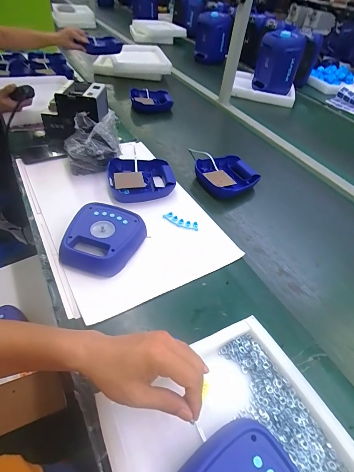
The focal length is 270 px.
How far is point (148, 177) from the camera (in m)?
0.73
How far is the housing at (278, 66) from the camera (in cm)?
128.6
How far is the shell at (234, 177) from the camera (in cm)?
83.7
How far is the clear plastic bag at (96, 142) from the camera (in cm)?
77.7
